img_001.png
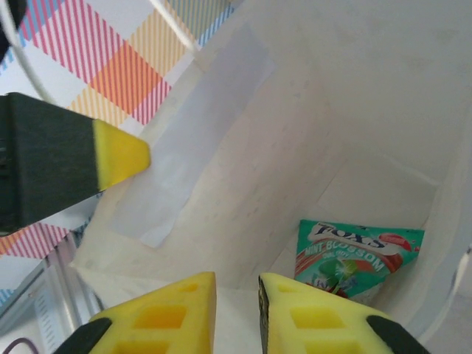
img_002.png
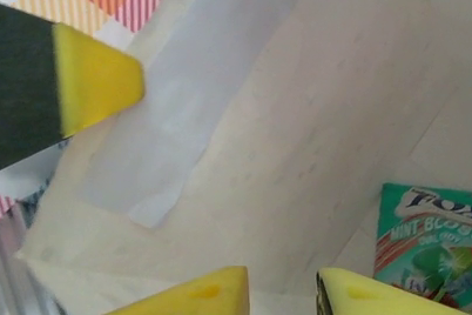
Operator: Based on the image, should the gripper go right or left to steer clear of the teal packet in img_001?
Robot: left
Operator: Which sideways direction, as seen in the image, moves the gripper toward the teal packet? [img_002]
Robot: right
